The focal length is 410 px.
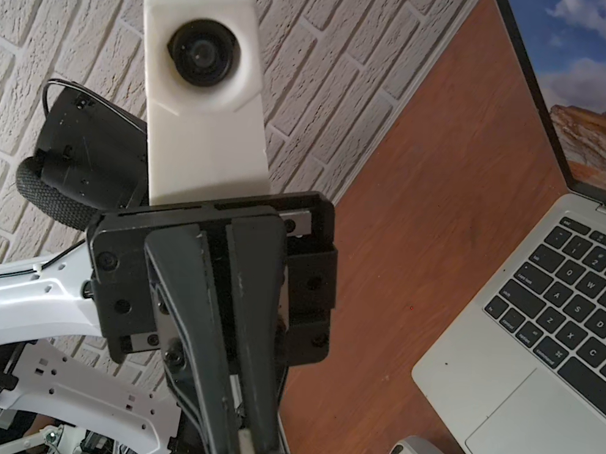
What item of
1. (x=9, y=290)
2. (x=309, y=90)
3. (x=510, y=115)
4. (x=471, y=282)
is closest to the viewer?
(x=9, y=290)

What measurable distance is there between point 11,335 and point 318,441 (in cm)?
35.2

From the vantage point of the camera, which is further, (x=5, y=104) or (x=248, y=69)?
(x=5, y=104)

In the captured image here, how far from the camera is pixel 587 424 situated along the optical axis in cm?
30.1

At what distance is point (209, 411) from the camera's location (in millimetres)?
101

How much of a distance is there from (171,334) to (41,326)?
0.23 metres

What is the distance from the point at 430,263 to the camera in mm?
482

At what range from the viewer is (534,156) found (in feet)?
1.44

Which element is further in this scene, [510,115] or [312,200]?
[510,115]

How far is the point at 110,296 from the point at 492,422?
0.33 m

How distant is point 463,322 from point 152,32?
37.2 cm

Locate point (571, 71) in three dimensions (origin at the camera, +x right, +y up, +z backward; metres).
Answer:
(0.167, 0.091, -0.287)

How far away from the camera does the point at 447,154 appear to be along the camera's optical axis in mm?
544

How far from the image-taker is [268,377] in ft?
0.35

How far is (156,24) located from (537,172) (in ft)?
1.32

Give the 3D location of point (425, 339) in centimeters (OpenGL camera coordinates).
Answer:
(12.4, -11.0, -44.2)

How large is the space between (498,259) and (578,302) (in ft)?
0.27

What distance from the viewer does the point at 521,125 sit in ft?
1.54

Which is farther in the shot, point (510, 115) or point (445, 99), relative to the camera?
point (445, 99)

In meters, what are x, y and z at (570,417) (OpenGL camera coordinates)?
(0.187, -0.127, -0.311)

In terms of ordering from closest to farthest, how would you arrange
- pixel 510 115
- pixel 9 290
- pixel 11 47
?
pixel 9 290, pixel 510 115, pixel 11 47

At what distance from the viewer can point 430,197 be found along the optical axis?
53.1cm

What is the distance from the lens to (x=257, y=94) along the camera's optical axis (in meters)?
0.15
